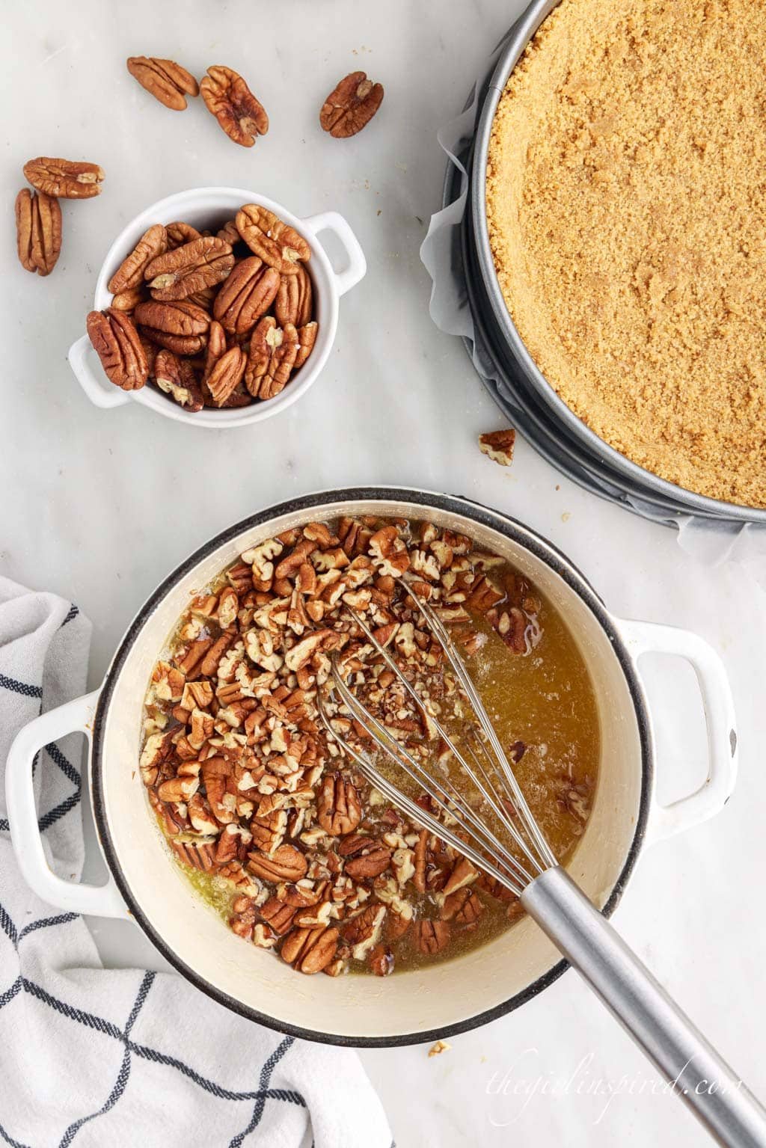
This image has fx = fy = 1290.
Q: Could you work out the distance between the surface at x=262, y=96 and the scattered pecan half on counter at x=233, y=105?
A: 1.5cm
Q: Could you work out the distance between the surface at x=354, y=619 and the surface at x=206, y=483?
A: 8.4cm
Q: What's the camera depth reading for the surface at x=354, y=619?
A: 52.1cm
Q: How far is the scattered pecan half on counter at x=233, y=105 from me, looking through this camera?
A: 51.9cm
Q: Check whether the distance from the camera to the surface at x=583, y=158 is below 60cm. Reply YES or NO.
A: YES
Q: Find the depth of the surface at x=206, y=483.
A: 53.4cm
Q: Please report the distance between the lens and the surface at x=262, y=96.
A: 52.7cm
